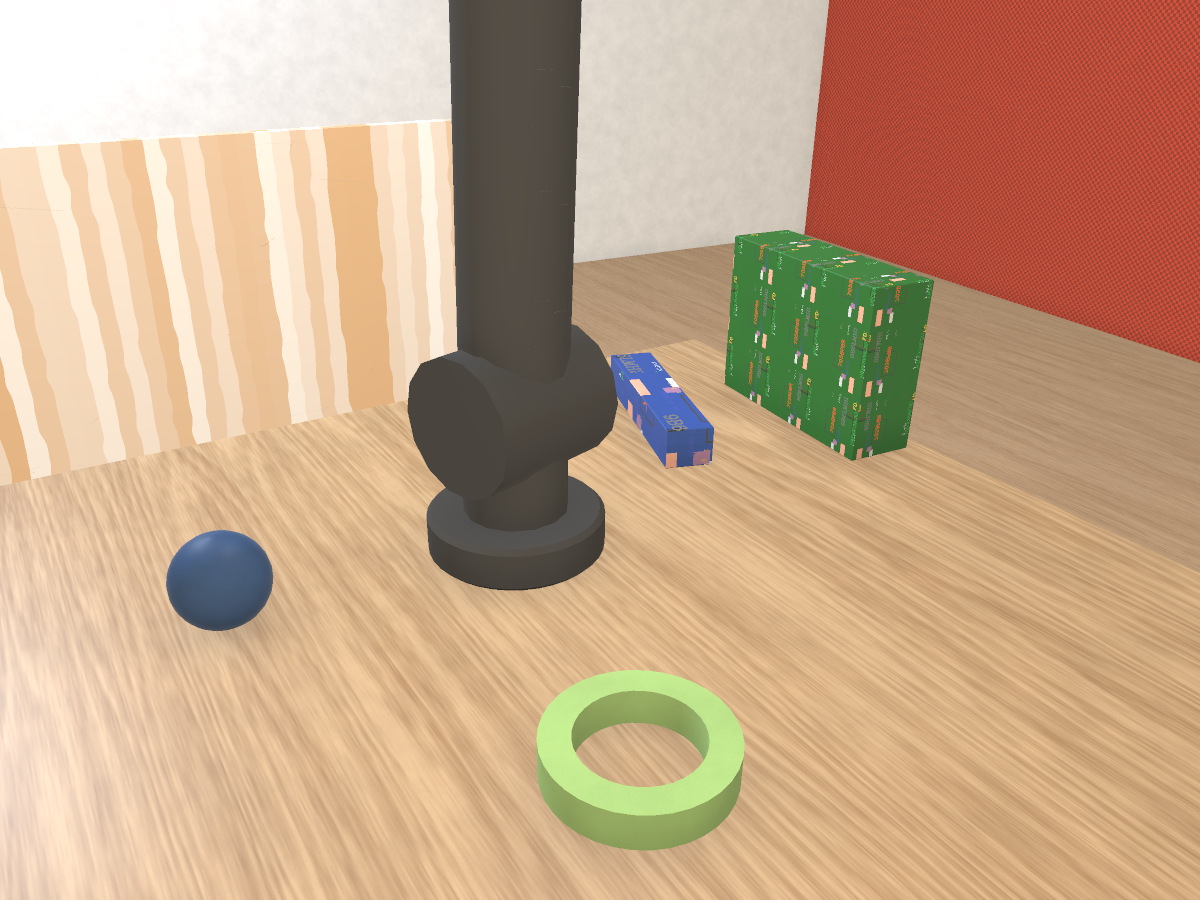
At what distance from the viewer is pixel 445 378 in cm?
66.3

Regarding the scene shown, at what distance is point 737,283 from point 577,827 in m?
0.651

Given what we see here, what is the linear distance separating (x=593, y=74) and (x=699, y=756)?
12.607 feet

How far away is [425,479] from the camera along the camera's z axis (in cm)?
86.0

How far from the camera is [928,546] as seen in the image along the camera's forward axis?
77.0cm

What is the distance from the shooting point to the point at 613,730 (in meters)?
0.575

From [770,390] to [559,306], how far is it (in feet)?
1.318

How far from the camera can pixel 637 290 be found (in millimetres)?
3924

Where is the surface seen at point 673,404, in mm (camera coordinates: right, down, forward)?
(70, -43, 925)

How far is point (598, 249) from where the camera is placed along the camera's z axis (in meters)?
4.325

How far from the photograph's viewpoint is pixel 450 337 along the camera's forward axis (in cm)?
139.5

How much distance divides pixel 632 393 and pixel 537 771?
1.639 ft

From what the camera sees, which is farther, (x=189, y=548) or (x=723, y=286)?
(x=723, y=286)

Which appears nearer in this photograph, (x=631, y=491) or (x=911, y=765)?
(x=911, y=765)

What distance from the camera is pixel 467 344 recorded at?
663 millimetres

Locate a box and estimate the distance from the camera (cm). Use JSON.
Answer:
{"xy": [662, 411], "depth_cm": 90.9}

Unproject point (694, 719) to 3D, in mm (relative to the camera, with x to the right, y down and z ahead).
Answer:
(54, 154, 557)
